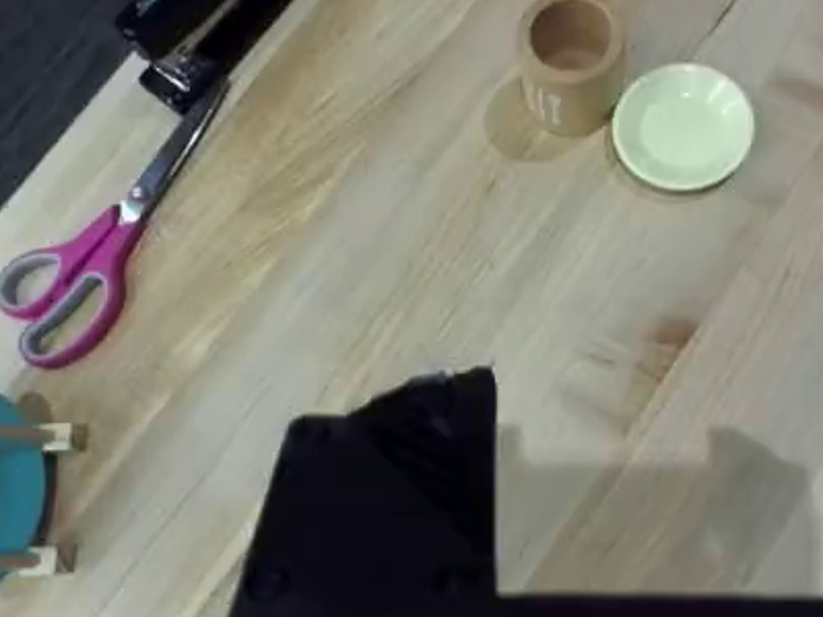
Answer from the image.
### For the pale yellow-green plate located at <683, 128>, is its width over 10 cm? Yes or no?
no

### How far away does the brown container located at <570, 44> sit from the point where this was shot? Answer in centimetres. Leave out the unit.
43.1

